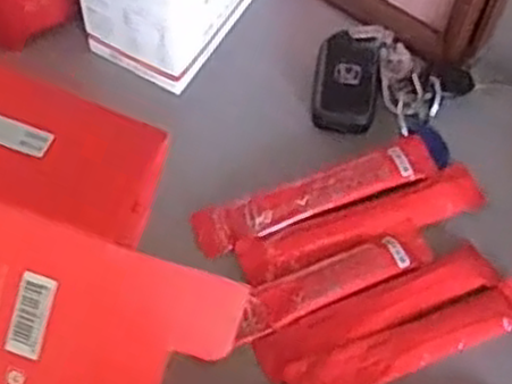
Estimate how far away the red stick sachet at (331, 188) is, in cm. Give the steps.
Edges: (195, 238), (432, 147)
Real size ≈ 15.1 cm
Size in the image = √((432 - 195)² + (238 - 147)²) = 254 px
Focal length ≈ 830 px
Distance = focal length · real size / size in the image = 830 · 15.1 / 254 = 49.3 cm
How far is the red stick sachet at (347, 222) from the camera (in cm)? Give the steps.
Edges: (241, 270), (477, 182)
Real size ≈ 14.7 cm
Size in the image = √((477 - 241)² + (270 - 182)²) = 252 px
Distance = focal length · real size / size in the image = 830 · 14.7 / 252 = 48.4 cm
